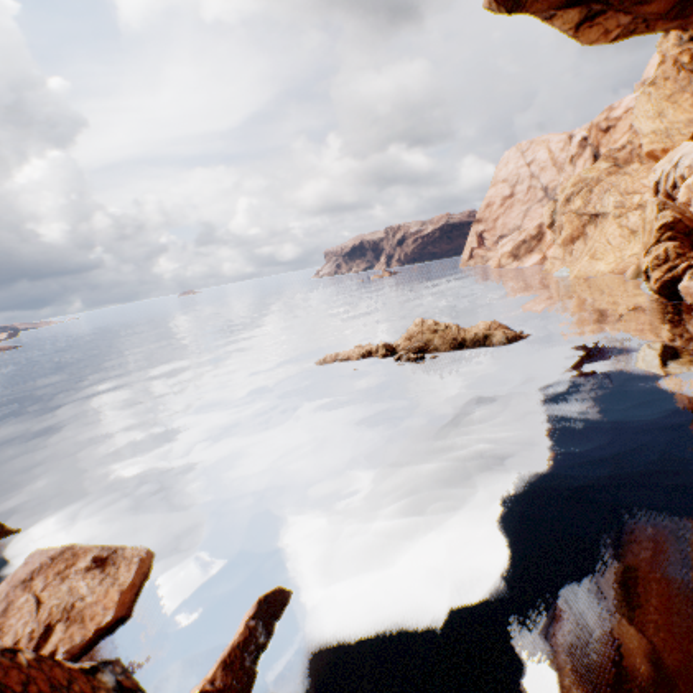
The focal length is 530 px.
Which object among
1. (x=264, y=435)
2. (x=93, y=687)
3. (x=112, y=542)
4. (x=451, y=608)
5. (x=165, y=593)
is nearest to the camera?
(x=93, y=687)

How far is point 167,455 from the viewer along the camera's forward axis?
2955cm

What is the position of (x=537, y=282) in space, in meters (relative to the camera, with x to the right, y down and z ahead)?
(26.54, -8.89, 71.38)

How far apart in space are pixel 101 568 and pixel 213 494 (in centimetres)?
783

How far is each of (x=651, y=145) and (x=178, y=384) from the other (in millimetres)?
66511

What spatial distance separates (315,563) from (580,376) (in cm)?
1894

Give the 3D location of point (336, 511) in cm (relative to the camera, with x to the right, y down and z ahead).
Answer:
(-31, 590, 1914)

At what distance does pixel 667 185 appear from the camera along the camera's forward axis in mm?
57747

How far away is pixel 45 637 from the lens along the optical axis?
13751 mm

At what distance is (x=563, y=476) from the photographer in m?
18.0

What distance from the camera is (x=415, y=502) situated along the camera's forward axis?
1850 cm

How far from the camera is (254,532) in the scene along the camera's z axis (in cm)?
1887

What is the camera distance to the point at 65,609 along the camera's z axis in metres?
14.1

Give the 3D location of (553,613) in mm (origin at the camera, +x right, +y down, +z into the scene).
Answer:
(4800, 6139, 12083)

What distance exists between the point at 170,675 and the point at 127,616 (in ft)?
9.59

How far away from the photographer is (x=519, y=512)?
16411 mm

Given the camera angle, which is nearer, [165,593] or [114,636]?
[114,636]

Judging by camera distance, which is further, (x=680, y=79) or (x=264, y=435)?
(x=680, y=79)

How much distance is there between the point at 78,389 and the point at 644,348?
5421cm

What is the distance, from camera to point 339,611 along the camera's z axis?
13.8 meters

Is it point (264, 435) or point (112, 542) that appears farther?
point (264, 435)

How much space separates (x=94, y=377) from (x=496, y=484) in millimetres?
57535

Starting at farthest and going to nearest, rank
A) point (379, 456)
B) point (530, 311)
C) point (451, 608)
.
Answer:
point (530, 311) > point (379, 456) > point (451, 608)
